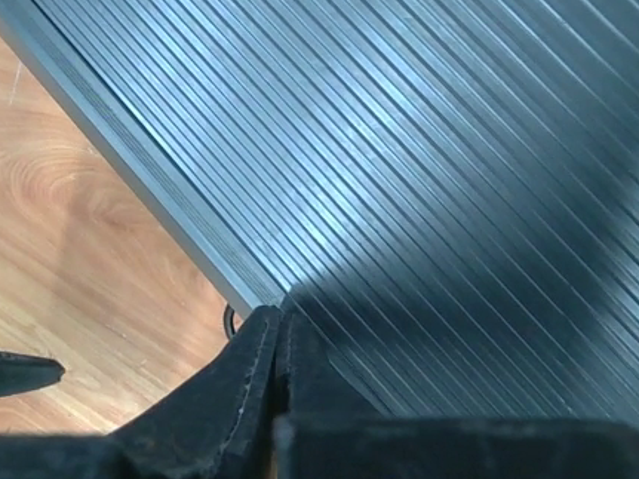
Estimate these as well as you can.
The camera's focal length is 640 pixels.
[request] Given 70 millimeters, is the spot at pixel <242, 294> nearer the camera than that?
[reply] nope
[request] Would you say the spot at pixel <206, 255> lies more than 200 millimeters from where the camera is?
[reply] nope
[request] Could you tell me how far apart the spot at pixel <89, 168> and the spot at pixel <113, 2> really are?
[reply] 160 millimeters
[request] what is distance of the spot at pixel <71, 338> to the camera
[reply] 327 millimeters
[request] Say the depth of the spot at pixel <89, 168>.
[reply] 296 millimeters
[request] Need depth of the spot at pixel <113, 2> from the camera.
[reply] 149 millimeters
